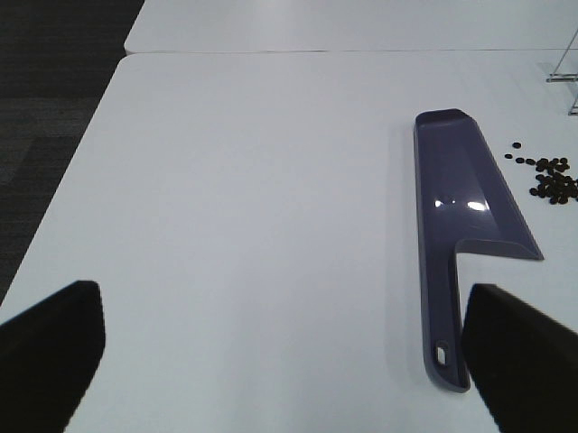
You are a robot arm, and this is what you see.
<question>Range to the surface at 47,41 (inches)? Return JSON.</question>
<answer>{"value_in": 87.8}</answer>
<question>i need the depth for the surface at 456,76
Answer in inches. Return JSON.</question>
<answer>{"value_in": 25.0}</answer>
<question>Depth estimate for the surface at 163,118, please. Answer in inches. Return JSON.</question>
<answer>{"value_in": 22.8}</answer>
